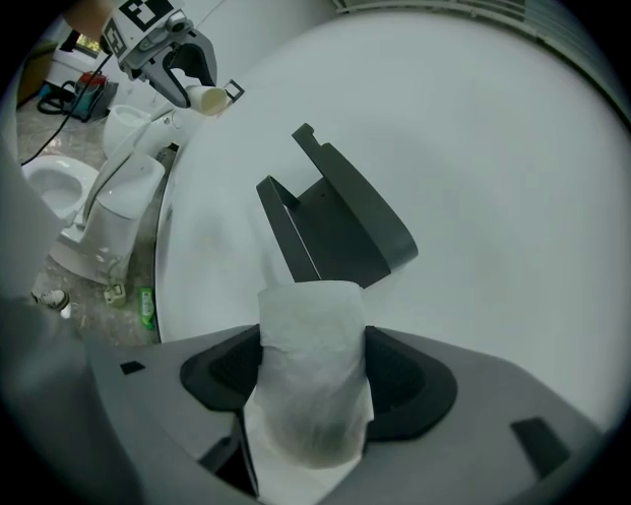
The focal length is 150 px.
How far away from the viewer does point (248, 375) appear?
64 mm

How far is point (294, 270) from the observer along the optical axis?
0.451 ft

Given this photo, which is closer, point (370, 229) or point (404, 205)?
point (370, 229)

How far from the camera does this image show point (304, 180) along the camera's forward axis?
0.808 ft

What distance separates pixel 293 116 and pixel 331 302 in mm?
421

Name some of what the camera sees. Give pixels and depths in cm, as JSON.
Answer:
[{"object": "white roll", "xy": [314, 379], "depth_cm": 6.6}, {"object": "holder", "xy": [333, 222], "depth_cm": 21.1}]

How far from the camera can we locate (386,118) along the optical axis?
0.637ft

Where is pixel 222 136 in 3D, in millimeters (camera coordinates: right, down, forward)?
(-389, -481, 488)

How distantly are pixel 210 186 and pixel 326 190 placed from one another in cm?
42.0

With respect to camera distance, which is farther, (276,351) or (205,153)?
(205,153)

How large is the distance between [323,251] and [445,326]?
0.178 metres

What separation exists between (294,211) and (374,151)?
15.6 cm

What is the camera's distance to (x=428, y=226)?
15.7cm

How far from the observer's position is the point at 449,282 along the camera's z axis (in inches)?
5.43

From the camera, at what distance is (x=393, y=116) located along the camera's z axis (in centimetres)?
18.9

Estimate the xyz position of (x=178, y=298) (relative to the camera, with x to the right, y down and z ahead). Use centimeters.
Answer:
(-47.9, 16.1, 42.0)

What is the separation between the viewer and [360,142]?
0.210m

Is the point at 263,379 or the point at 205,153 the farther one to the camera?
the point at 205,153
